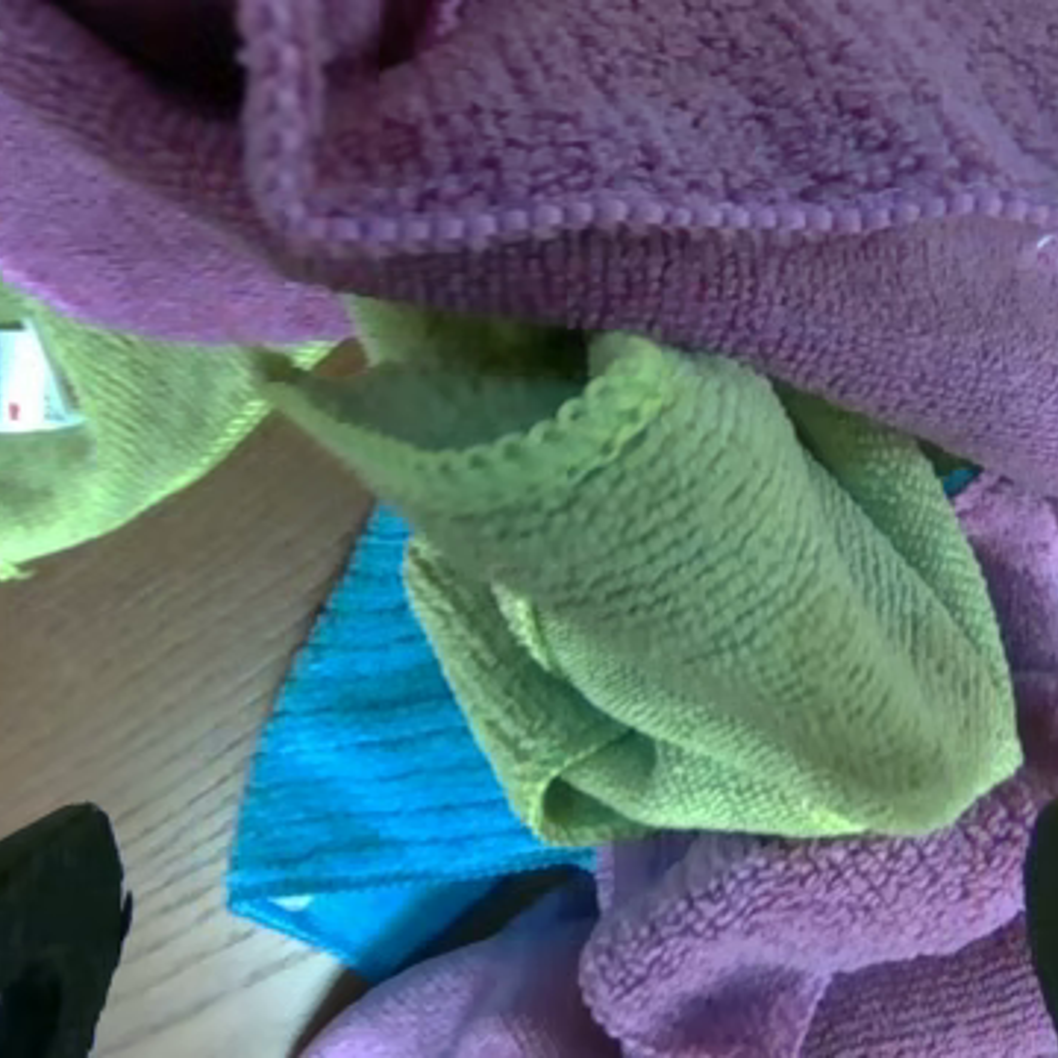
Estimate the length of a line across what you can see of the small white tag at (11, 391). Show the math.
True span ≈ 2.1 cm
Edges: (7, 329), (14, 431)
Span in the image = √((14 − 7)² + (431 − 329)²) = 102 px
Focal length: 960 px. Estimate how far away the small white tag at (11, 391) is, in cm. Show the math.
Depth = focal length × true span / span in the image = 960 × 2.1 / 102 = 19.8 cm
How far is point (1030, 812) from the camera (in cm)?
14.0
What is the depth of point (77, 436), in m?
0.19
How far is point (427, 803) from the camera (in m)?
0.20
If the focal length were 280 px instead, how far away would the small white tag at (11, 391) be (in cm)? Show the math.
Depth = focal length × true span / span in the image = 280 × 2.1 / 102 = 5.8 cm
